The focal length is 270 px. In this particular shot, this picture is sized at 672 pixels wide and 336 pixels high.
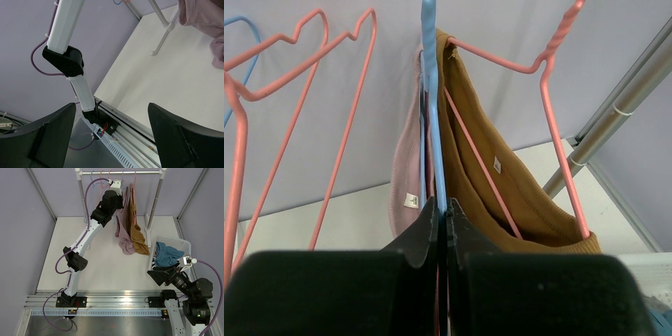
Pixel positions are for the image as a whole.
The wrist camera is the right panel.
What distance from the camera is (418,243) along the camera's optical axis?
0.09 m

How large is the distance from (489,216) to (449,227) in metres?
0.16

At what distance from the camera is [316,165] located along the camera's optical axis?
1.518 ft

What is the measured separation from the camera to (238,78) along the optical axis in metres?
0.30

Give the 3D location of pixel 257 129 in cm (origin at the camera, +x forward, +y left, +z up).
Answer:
(36.0, 25.6, 5.5)

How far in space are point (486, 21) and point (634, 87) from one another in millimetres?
201

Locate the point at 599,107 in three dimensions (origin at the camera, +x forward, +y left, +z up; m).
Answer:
(0.679, -0.378, 0.158)

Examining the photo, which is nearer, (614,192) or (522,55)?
(522,55)

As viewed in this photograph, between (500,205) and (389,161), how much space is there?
0.34 m

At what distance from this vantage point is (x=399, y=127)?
0.46 meters

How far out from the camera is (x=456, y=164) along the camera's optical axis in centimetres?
29.8

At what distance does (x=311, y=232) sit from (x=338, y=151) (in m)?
0.17

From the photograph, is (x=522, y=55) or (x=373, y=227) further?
(x=373, y=227)

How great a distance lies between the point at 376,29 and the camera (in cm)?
30.9

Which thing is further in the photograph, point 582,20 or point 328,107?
point 582,20

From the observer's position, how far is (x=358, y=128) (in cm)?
42.8

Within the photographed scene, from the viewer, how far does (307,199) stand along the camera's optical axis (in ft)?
1.75
